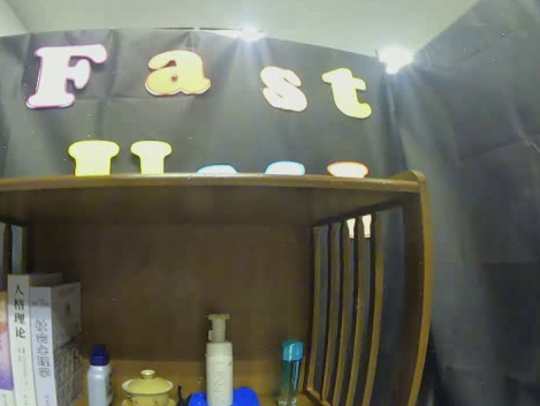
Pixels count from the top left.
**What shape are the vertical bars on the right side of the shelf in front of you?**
Long, thin slats

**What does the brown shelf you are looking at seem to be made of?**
Wood

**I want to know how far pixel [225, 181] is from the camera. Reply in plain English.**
Somewhere near 13.5 in.

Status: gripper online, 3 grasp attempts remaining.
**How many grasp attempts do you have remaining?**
I have 3 grasp attempts remaining.

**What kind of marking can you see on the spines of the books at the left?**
Chinese characters

